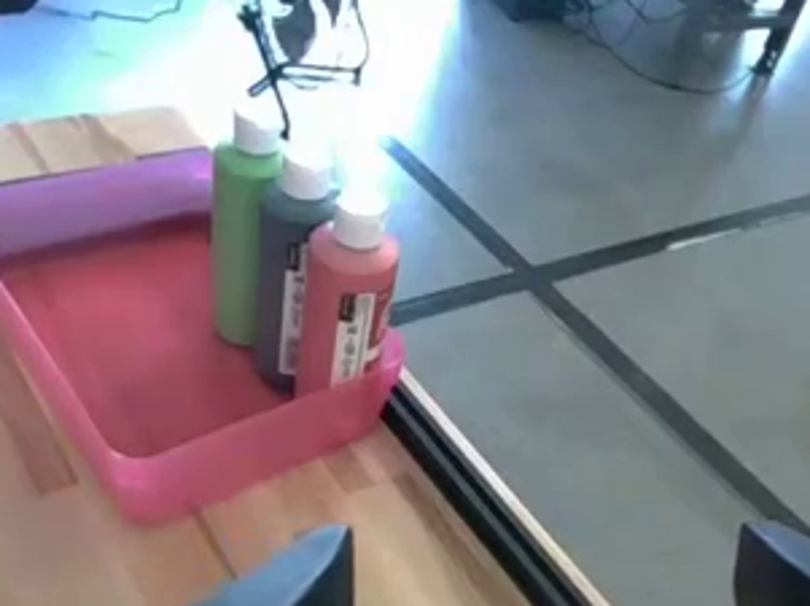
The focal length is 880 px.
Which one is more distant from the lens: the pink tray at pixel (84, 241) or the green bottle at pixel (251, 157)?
the pink tray
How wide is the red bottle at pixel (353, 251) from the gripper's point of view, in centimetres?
4.5 centimetres
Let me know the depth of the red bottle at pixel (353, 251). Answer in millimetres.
466 millimetres
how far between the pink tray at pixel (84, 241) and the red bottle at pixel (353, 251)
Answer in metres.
0.266 metres
